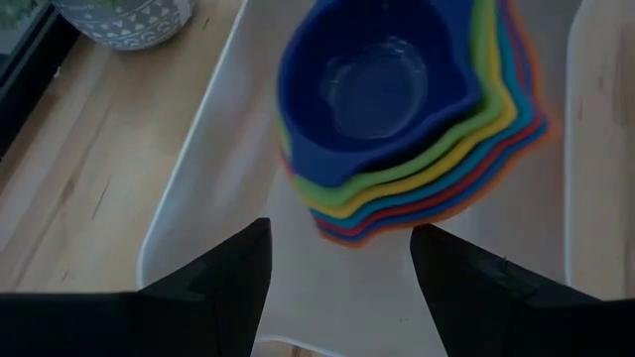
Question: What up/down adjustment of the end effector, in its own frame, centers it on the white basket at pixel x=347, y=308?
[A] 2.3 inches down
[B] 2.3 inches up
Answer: [A]

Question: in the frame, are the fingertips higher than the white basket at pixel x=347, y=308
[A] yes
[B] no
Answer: [A]

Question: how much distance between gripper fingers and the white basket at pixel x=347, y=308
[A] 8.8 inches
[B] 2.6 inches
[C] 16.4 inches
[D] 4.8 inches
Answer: [B]

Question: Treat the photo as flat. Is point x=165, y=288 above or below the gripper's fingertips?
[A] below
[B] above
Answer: [A]

